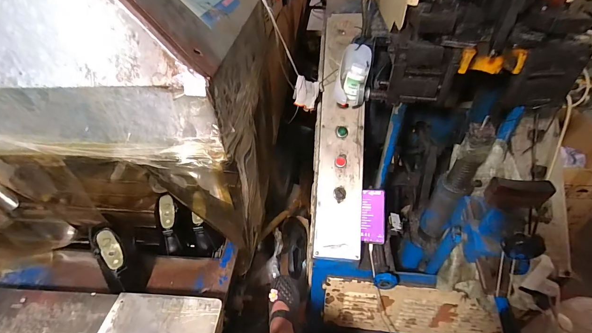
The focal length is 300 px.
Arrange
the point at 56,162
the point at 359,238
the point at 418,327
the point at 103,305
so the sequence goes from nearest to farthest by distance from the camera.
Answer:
1. the point at 56,162
2. the point at 103,305
3. the point at 359,238
4. the point at 418,327

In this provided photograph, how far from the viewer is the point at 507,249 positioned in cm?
51.3

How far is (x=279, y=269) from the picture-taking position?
3.647ft

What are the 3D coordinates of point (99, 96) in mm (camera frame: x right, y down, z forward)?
(-295, -106, 449)

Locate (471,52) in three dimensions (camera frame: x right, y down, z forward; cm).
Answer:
(34.0, -22.0, 60.2)

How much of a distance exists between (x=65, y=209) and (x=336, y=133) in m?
0.75

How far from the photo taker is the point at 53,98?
46.3 cm

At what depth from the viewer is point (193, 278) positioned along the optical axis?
2.418 feet

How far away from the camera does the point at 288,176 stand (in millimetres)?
1505

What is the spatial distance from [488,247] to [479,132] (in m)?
0.22

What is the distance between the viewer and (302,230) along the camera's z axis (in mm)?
1158

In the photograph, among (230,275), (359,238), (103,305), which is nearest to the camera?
(103,305)

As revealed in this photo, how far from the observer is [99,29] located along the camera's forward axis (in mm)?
413

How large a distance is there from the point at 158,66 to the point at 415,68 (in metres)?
0.49

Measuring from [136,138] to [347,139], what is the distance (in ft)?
1.85

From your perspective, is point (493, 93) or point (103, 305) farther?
point (493, 93)

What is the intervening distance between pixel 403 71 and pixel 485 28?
7.48 inches

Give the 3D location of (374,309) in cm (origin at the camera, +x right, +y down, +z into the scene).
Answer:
(24.6, 44.7, 96.0)

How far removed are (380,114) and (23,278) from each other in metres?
1.09

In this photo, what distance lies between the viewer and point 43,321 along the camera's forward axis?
59.1 centimetres

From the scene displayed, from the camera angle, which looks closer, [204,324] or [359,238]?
[204,324]

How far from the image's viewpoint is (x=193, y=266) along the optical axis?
76.3 cm

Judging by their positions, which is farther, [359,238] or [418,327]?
[418,327]
